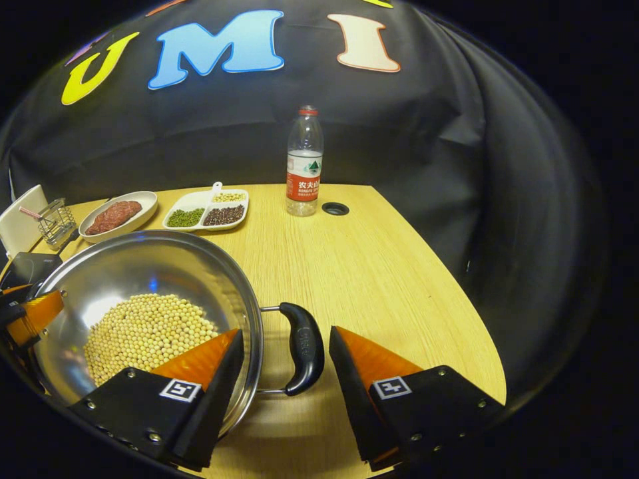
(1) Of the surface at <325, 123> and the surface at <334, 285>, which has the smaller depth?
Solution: surface at <334, 285>
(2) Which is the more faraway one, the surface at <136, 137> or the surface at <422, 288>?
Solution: surface at <136, 137>
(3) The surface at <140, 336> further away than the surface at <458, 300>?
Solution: no
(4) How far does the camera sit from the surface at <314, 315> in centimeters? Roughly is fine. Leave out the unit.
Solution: 21
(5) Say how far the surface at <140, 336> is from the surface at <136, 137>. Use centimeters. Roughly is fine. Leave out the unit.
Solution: 56
